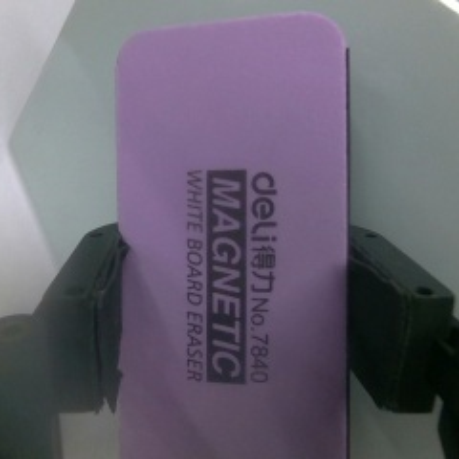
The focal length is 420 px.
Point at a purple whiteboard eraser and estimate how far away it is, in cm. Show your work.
Location: (232, 87)
Endpoints: (123, 236), (347, 236)
Span in pixels = 347 - 123 = 224 px
Physical span ≈ 4.6 cm
Distance = focal length * physical span / span in pixels = 420 * 4.6 / 224 = 8.6 cm
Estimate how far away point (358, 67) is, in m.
0.12
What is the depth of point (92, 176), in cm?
17.9
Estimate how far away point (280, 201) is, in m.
0.08
